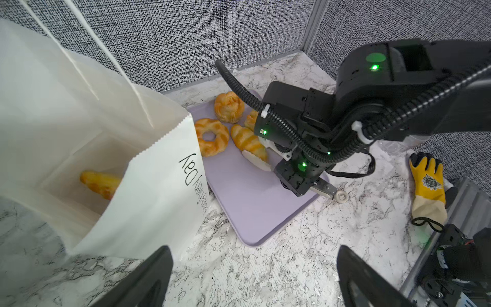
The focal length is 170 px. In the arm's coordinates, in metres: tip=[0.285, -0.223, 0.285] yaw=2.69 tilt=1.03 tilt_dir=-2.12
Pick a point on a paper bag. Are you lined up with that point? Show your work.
Paper bag: at (75, 123)
Going straight down, the gripper lands at: (227, 267)
Offset right in the picture ≈ -0.243 m
Offset up in the picture ≈ 0.172 m
Picture right, in the arm's axes = (cos(yaw), sin(yaw)) = (cos(2.69), sin(2.69)) = (-0.900, 0.436)
Picture up, in the arm's axes = (-sin(yaw), cos(yaw)) = (-0.436, -0.900)
Move = offset right × picture right + offset up × picture up = -0.243 × (-0.900, 0.436) + 0.172 × (-0.436, -0.900) = (0.144, -0.261) m
New position = tip + move = (0.285, -0.223) + (0.144, -0.261) = (0.429, -0.484) m
Distance to move = √(0.144² + (-0.261)²) = 0.298 m
Lined up (within 0.02 m)? 0.298 ≥ 0.02, so no
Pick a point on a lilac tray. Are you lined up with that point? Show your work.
Lilac tray: at (259, 206)
Going straight down, the gripper lands at: (227, 267)
Offset right in the picture ≈ 0.066 m
Offset up in the picture ≈ 0.110 m
Picture right, in the arm's axes = (cos(yaw), sin(yaw)) = (cos(2.69), sin(2.69)) = (-0.900, 0.436)
Picture up, in the arm's axes = (-sin(yaw), cos(yaw)) = (-0.436, -0.900)
Move = offset right × picture right + offset up × picture up = 0.066 × (-0.900, 0.436) + 0.110 × (-0.436, -0.900) = (-0.107, -0.070) m
New position = tip + move = (0.285, -0.223) + (-0.107, -0.070) = (0.178, -0.293) m
Distance to move = √((-0.107)² + (-0.070)²) = 0.128 m
Lined up (within 0.02 m)? 0.128 ≥ 0.02, so no
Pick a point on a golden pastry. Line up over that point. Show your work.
Golden pastry: at (246, 141)
Going straight down, the gripper lands at: (227, 267)
Offset right in the picture ≈ 0.029 m
Offset up in the picture ≈ 0.247 m
Picture right, in the arm's axes = (cos(yaw), sin(yaw)) = (cos(2.69), sin(2.69)) = (-0.900, 0.436)
Picture up, in the arm's axes = (-sin(yaw), cos(yaw)) = (-0.436, -0.900)
Move = offset right × picture right + offset up × picture up = 0.029 × (-0.900, 0.436) + 0.247 × (-0.436, -0.900) = (-0.134, -0.210) m
New position = tip + move = (0.285, -0.223) + (-0.134, -0.210) = (0.151, -0.433) m
Distance to move = √((-0.134)² + (-0.210)²) = 0.249 m
Lined up already (within 0.02 m)? 0.249 ≥ 0.02, so no
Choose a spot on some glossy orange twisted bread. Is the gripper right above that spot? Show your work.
Glossy orange twisted bread: at (210, 147)
Going straight down, the gripper lands at: (227, 267)
Offset right in the picture ≈ -0.057 m
Offset up in the picture ≈ 0.231 m
Picture right, in the arm's axes = (cos(yaw), sin(yaw)) = (cos(2.69), sin(2.69)) = (-0.900, 0.436)
Picture up, in the arm's axes = (-sin(yaw), cos(yaw)) = (-0.436, -0.900)
Move = offset right × picture right + offset up × picture up = -0.057 × (-0.900, 0.436) + 0.231 × (-0.436, -0.900) = (-0.049, -0.233) m
New position = tip + move = (0.285, -0.223) + (-0.049, -0.233) = (0.236, -0.456) m
Distance to move = √((-0.049)² + (-0.233)²) = 0.238 m
Lined up (within 0.02 m)? 0.238 ≥ 0.02, so no
